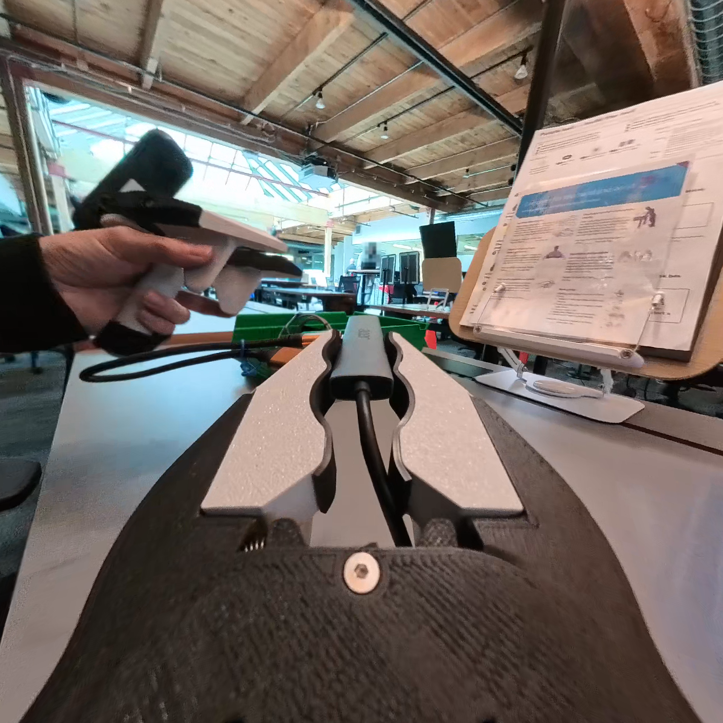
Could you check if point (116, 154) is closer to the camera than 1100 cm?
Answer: Yes
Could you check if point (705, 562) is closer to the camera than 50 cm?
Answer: Yes
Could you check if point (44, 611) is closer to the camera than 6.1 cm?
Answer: No
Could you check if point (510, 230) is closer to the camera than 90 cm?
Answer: Yes
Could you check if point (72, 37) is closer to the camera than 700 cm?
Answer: Yes
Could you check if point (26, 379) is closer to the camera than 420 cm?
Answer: Yes
